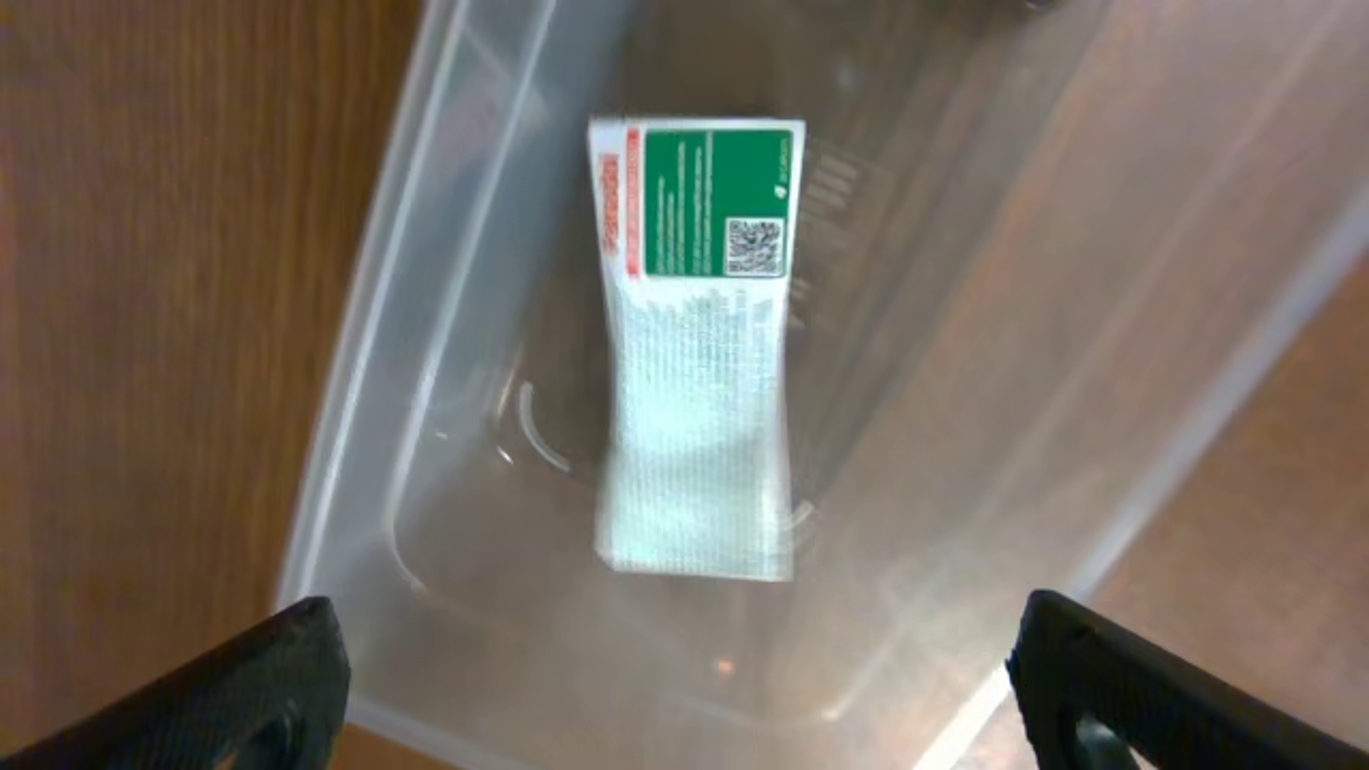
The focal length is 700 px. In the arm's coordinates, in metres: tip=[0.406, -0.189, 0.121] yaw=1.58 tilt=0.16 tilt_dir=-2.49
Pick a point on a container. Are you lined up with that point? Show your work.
Container: pixel (1066, 276)
Going straight down, the gripper lands at: (718, 405)
Gap right in the image: about 0.097 m
Gap up in the image: about 0.030 m
Image right, in the arm's axes = (cos(yaw), sin(yaw)) = (cos(1.58), sin(1.58)) = (-0.009, 1.000)
Image up, in the arm's axes = (-sin(yaw), cos(yaw)) = (-1.000, -0.009)
Move = gap right * image right + gap up * image up = 0.097 * (-0.009, 1.000) + 0.030 * (-1.000, -0.009) = (-0.031, 0.097) m
Target = tip + move = (0.406, -0.189) + (-0.031, 0.097) = (0.375, -0.092) m
Length of the move = sqrt((-0.031)^2 + 0.097^2) = 0.102 m
Lined up (within 0.02 m)? 0.102 >= 0.02, so no
